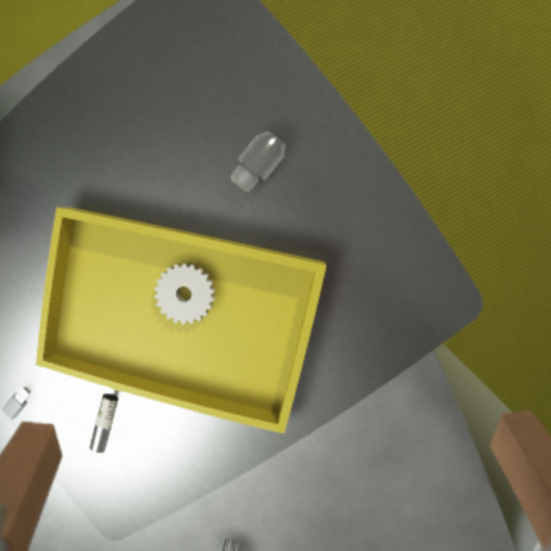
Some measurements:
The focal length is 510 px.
Relative to the fingertips, the closer of the spot at (19, 273) and the plug @ (259, 161) is the plug @ (259, 161).
The sideways correction needed to align the end effector with the plug @ (16, 403) is 19.3cm to the left.
The left/right gap between the gripper fingers and the battery measures 11.3cm to the left.
With the gripper as reference, the gear @ (173, 299) sits to the left.
In the gripper's forward direction, the gap from the tips to the gear @ (173, 299) measures 23.1cm.
The distance from the camera to the spot at (127, 104) is 35.8cm.
